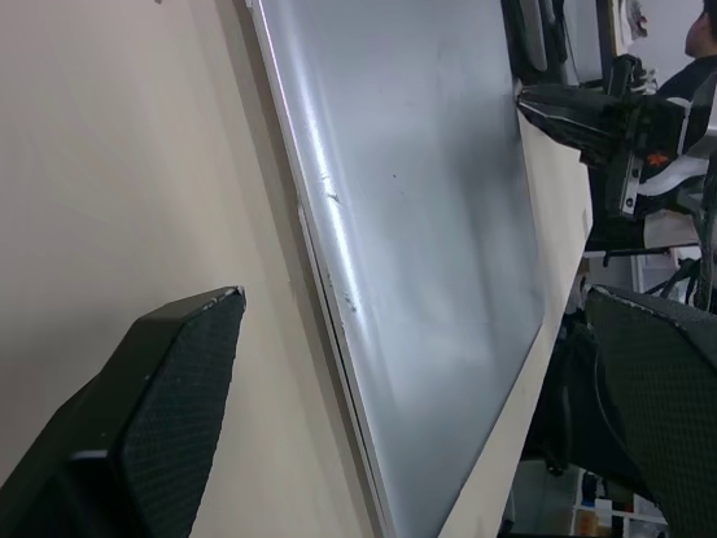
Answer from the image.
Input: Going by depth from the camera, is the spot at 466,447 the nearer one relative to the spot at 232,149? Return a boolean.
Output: false
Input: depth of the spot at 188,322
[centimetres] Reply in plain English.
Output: 7.7 cm or so.
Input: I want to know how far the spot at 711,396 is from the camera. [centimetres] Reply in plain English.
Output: Depth: 6.4 cm.
